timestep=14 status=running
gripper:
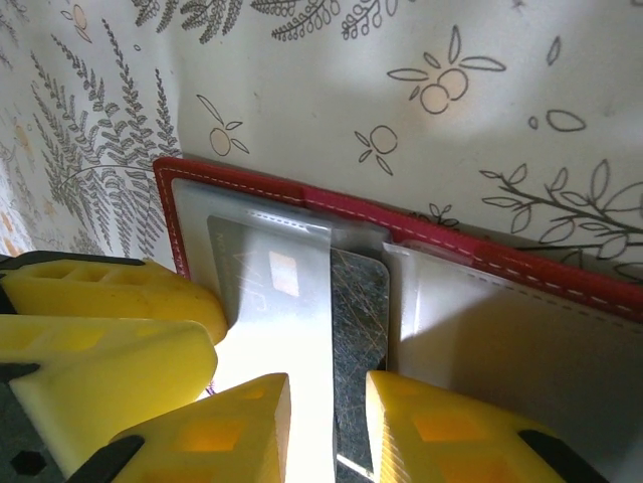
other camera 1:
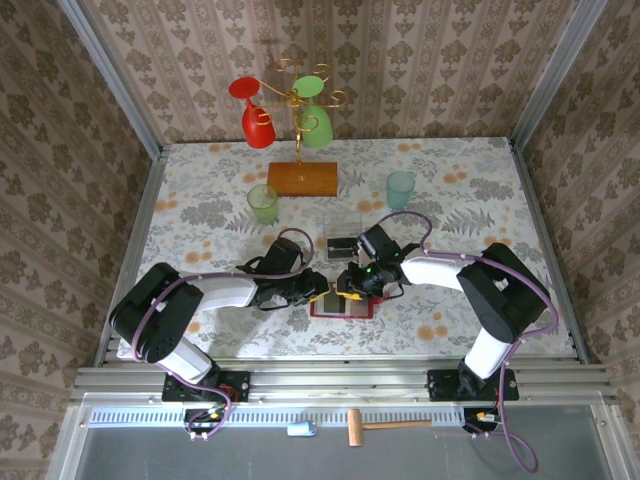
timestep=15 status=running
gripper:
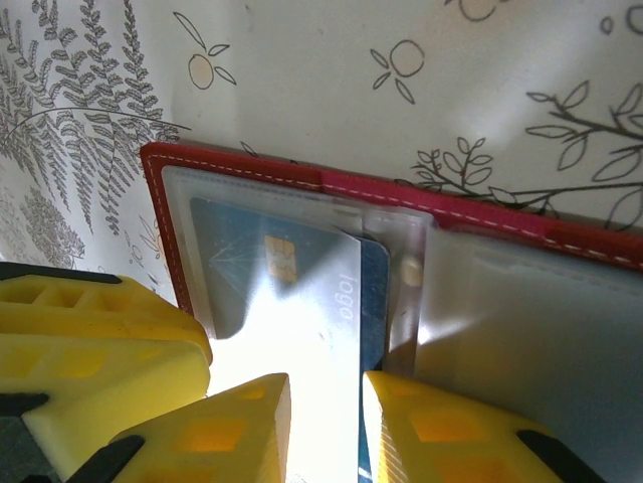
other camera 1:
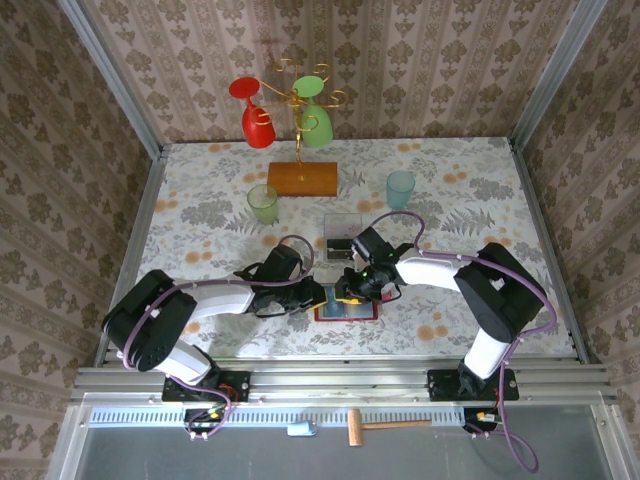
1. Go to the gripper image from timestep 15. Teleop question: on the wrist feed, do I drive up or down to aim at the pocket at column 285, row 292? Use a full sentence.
To be aimed dead at the pocket at column 285, row 292, I should move in my camera view up.
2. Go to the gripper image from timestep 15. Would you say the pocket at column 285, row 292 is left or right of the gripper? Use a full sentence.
Horizontally, the pocket at column 285, row 292 is offset from the gripper to the left.
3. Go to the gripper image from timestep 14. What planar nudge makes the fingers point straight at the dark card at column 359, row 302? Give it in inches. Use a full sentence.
The sideways and vertical offset from the gripper's axis to the dark card at column 359, row 302 is 0.3 inches right and 0.9 inches up.
